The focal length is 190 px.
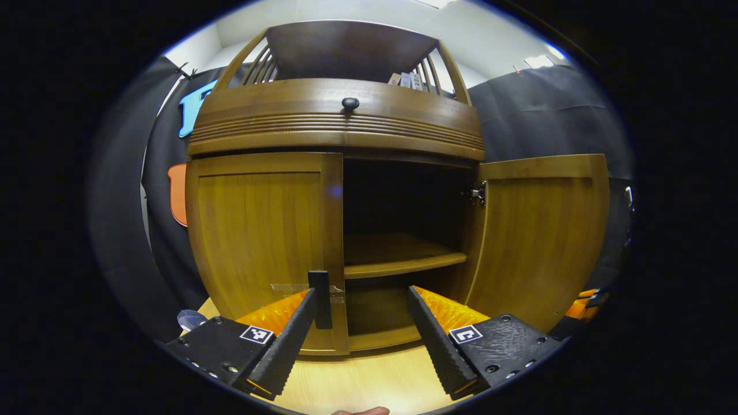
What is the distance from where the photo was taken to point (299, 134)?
227 mm

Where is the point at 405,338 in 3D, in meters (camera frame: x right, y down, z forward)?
(0.102, 0.404, 0.379)

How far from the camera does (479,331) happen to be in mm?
58

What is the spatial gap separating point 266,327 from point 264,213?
0.654ft

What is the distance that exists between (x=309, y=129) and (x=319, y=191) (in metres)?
0.103

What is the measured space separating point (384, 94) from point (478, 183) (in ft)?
0.816

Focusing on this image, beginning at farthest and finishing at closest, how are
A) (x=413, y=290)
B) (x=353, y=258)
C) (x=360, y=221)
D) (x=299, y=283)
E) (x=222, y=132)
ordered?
1. (x=360, y=221)
2. (x=353, y=258)
3. (x=299, y=283)
4. (x=222, y=132)
5. (x=413, y=290)

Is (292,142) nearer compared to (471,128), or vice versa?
(292,142)

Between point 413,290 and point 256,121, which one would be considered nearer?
point 413,290

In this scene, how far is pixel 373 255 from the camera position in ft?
1.240

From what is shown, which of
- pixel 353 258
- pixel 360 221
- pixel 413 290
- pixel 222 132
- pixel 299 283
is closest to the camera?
pixel 413 290

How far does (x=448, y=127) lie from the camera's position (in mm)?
280

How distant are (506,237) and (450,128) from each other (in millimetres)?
242

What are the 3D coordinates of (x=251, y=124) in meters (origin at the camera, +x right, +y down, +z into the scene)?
(-0.173, -0.141, 0.207)

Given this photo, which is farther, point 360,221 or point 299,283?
point 360,221

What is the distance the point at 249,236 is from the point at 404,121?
318 mm

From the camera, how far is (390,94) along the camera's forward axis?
0.256 m

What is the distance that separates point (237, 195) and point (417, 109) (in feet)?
1.078

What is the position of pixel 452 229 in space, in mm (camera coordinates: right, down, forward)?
(195, 56, 387)

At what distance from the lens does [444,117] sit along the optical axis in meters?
0.278

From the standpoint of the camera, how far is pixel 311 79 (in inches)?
8.80

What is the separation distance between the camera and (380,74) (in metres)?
0.577

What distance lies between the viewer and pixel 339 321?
271mm
